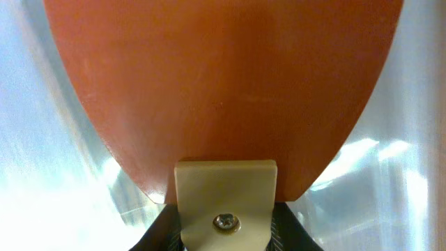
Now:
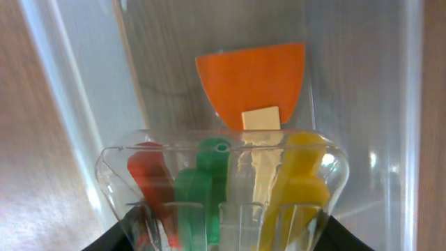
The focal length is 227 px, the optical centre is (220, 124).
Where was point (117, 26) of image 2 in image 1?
[21, 19]
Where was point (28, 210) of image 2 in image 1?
out of view
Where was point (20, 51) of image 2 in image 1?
out of view
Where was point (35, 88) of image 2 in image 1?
out of view
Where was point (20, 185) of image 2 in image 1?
out of view
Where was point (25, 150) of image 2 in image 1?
out of view
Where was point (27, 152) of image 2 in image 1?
out of view
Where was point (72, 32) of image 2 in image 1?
out of view
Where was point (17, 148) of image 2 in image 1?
out of view
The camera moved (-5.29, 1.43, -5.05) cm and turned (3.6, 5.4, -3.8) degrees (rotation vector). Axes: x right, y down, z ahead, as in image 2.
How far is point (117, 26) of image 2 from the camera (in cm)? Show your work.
Match in image 1: (21, 19)
Lens distortion: small
Corrected for the turn = (21, 19) rotated by (-3.6, -5.4, 3.8) degrees = (-6, 13)
Shift in x = -6 − 117 = -123 px
Pixels from centre = -6 − 220 = -226 px
Depth = (focal length × move right − pixels from centre × move ahead) / shift = (227 × (-5.29) − (-226) × (-5.05)) / (-123) = (-1200.83 − 1141.3) / (-123) = -2342.13 / (-123) = 19.0 cm
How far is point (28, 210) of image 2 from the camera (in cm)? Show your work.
Match in image 1: out of view, so can't triangulate
Depth by eye ≈ 21.0 cm
